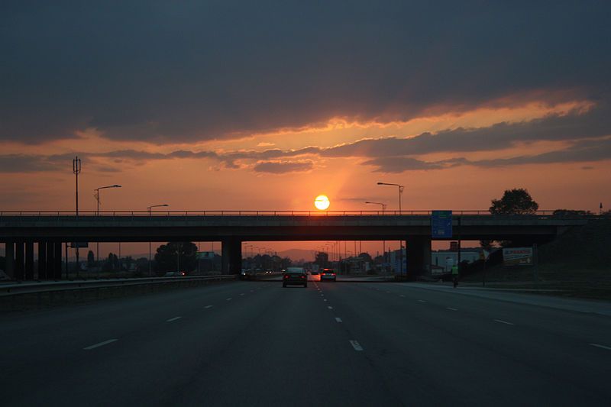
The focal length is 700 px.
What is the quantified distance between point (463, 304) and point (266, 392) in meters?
24.7

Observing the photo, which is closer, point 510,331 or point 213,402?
point 213,402

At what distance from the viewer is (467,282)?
76562 mm

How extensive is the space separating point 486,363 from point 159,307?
1897 centimetres

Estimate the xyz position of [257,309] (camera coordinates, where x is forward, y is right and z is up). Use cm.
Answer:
(2761, -191, -418)

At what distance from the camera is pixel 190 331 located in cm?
1789

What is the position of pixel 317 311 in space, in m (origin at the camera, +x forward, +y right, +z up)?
(26.20, 0.44, -4.05)

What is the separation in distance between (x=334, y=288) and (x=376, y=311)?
3257cm

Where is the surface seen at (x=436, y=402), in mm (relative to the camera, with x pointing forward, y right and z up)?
(8562, 1598, -2423)

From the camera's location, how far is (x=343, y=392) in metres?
9.21

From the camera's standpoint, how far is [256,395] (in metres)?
9.02

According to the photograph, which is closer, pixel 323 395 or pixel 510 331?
pixel 323 395

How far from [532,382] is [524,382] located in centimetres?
15

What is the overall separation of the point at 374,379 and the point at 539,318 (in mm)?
14728

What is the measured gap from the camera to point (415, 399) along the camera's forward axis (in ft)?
28.5

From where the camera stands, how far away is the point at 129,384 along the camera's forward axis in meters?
9.78

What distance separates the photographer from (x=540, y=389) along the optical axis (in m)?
9.48

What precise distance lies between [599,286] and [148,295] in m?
33.1

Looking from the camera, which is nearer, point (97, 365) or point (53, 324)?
point (97, 365)

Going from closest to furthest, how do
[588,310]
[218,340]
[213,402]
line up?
[213,402]
[218,340]
[588,310]

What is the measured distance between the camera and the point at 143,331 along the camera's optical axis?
17.8 metres

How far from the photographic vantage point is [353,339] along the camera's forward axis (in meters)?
16.0

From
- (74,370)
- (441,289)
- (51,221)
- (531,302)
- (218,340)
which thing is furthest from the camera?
(51,221)
